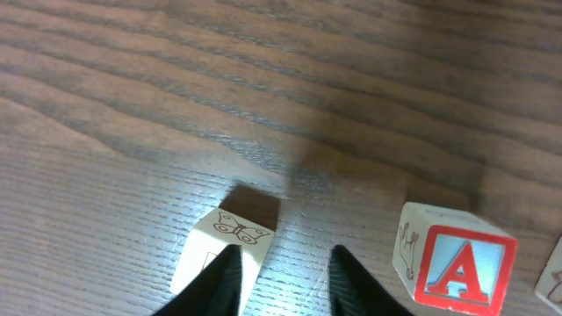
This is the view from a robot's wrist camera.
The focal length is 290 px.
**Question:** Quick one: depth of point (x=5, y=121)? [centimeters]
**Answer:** That's 14.4 centimeters.

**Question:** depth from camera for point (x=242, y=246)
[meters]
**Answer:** Close to 0.107 meters.

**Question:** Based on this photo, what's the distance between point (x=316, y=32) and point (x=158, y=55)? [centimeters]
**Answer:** Best guess: 7.3 centimeters.

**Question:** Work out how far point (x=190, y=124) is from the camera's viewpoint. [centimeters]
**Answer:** Close to 13.3 centimeters.

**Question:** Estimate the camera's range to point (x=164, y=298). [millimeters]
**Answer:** Maybe 144 millimeters.

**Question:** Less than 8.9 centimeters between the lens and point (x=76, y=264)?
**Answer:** no

